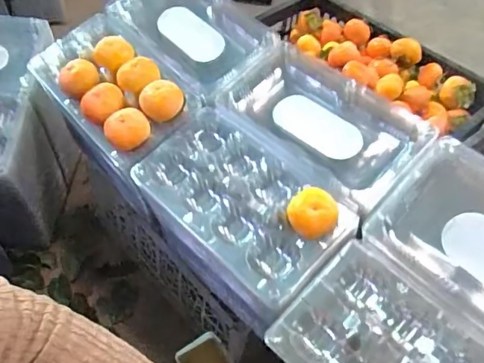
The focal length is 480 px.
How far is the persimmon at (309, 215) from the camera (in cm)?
53.3
